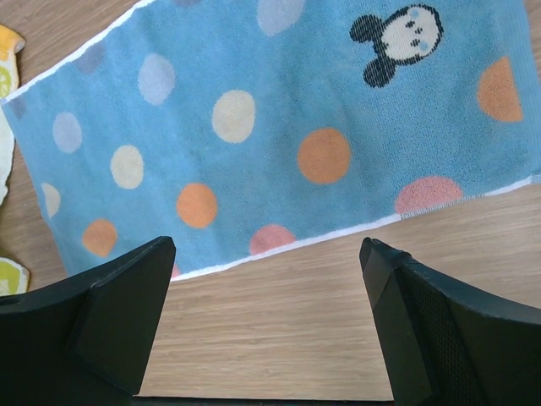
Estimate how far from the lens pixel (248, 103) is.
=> approx. 28.3 centimeters
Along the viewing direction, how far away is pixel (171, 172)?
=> approx. 32.5 centimeters
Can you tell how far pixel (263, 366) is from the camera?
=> approx. 32.8 centimeters
